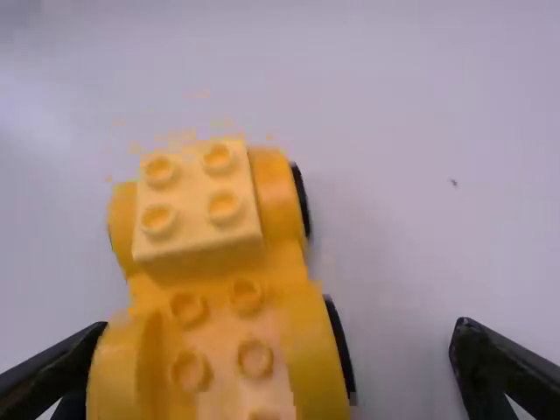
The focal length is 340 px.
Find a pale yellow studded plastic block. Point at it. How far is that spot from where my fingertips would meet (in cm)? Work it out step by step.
Where the fingertips would meet: at (283, 339), depth ≈ 9.5 cm
Pale yellow studded plastic block: at (197, 206), depth ≈ 8.7 cm
Forward = object depth - fingertip depth = 8.7 - 9.5 = -0.8 cm
Right of the fingertips ≈ -2.2 cm
Down from the fingertips ≈ -3.7 cm
Straight-line distance = √(forward² + right² + down²) = √((-0.8)² + (-2.2)² + (-3.7)²) = 4.4 cm
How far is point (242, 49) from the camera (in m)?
0.20
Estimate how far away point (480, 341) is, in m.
0.08
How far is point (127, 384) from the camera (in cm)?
7.1
